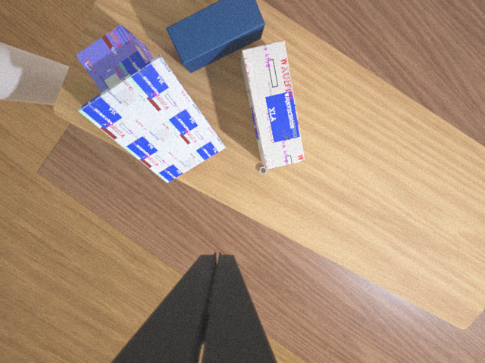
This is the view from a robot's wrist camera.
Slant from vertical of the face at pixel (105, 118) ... 50 deg
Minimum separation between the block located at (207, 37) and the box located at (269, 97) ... 0.015 meters
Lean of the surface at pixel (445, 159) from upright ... 90 deg
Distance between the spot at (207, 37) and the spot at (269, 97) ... 0.088 meters
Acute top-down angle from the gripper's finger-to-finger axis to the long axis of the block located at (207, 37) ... 25 deg
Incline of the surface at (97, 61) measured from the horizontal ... 0 deg
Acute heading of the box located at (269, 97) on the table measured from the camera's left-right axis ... 77 deg
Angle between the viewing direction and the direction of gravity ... 13 deg
